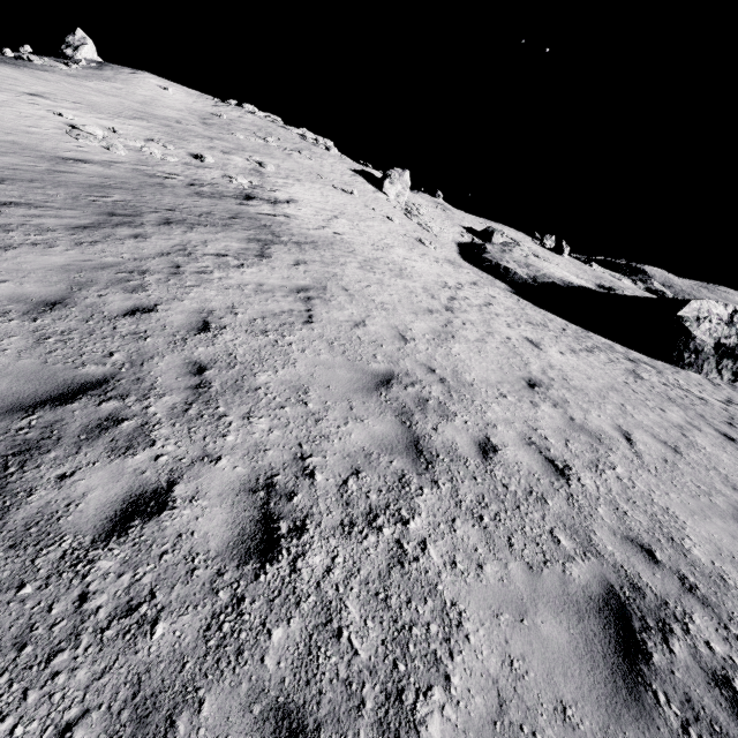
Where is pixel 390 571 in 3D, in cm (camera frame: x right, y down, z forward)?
(18, 169, 308)

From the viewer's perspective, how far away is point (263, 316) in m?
7.10

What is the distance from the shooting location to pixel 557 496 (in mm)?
4633

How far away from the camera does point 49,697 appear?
6.41 feet

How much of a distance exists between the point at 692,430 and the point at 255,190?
22.6 metres

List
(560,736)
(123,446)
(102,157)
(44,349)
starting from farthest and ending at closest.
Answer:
1. (102,157)
2. (44,349)
3. (123,446)
4. (560,736)

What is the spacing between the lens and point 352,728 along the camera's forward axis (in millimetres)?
2102

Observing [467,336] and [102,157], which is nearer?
[467,336]

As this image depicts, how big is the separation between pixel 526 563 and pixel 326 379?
3485 mm

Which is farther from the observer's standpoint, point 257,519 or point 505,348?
point 505,348

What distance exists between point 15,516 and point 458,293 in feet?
53.0

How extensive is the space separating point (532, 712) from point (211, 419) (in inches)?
147

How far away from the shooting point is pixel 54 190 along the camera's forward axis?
1055 centimetres

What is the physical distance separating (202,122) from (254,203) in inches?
899

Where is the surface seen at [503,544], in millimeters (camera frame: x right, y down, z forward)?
(1338, 1752, 3676)

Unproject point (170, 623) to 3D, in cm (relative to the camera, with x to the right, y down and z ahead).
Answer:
(-128, 163, 237)

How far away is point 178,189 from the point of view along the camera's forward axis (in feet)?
51.6

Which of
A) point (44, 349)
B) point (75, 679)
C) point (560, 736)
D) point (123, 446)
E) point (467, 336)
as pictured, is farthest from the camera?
point (467, 336)

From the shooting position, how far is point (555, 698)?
2.51 m

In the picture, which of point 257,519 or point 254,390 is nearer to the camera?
point 257,519

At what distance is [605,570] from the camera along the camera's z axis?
3711mm

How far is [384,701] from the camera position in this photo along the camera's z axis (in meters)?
2.25

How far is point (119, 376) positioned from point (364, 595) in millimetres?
3806
